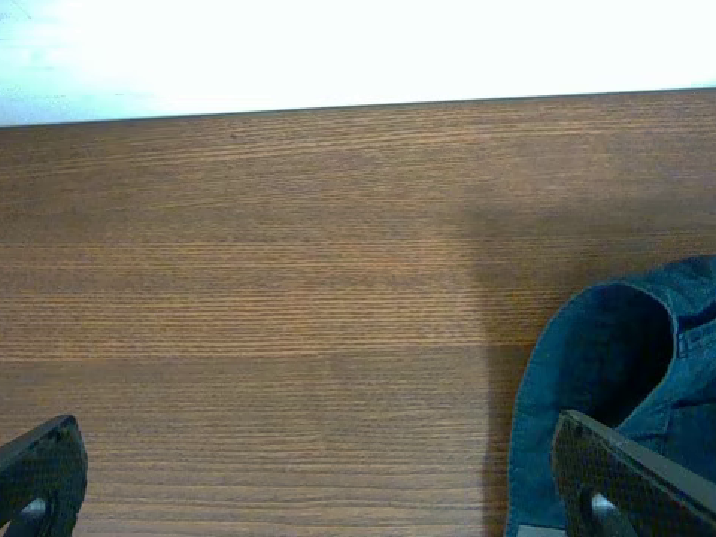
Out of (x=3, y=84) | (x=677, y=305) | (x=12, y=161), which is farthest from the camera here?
(x=12, y=161)

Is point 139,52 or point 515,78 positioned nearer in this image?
point 139,52

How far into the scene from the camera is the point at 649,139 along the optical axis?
296 millimetres

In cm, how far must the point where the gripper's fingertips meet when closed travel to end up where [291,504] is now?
18.5

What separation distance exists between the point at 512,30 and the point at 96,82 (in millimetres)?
220

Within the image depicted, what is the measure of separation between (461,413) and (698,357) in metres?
0.11

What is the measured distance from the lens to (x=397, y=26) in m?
0.23

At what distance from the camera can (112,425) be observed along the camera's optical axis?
0.844 feet

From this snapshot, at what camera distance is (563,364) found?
0.26 meters

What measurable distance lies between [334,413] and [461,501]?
0.261ft

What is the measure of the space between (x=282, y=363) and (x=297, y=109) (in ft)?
0.50

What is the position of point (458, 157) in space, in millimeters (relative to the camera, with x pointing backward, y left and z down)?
(-291, -59, -66)

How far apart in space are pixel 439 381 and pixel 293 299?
0.09 m

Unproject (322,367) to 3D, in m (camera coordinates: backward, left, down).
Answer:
(-0.267, 0.020, 0.055)

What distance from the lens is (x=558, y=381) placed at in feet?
0.85

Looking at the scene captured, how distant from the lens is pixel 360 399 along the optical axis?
264 mm

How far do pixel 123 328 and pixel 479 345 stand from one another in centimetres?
20.1

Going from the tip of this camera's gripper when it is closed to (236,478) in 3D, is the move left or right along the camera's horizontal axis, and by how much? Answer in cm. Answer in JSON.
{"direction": "left", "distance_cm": 5.7}

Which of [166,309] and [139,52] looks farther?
[166,309]

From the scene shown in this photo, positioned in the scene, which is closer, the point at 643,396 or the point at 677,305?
the point at 677,305

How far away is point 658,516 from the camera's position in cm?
7.0

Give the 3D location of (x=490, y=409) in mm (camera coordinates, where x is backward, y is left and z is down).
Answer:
(-265, -70, 76)

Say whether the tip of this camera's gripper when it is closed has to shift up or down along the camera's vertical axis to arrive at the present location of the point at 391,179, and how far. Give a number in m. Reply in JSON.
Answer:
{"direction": "up", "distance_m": 0.086}

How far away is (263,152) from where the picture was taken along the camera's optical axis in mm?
289

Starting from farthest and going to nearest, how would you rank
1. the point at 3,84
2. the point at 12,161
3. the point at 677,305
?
the point at 12,161 → the point at 3,84 → the point at 677,305

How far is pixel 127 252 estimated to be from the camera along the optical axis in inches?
10.84

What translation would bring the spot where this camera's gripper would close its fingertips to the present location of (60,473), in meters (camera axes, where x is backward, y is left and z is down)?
(0.012, 0.046, 0.003)
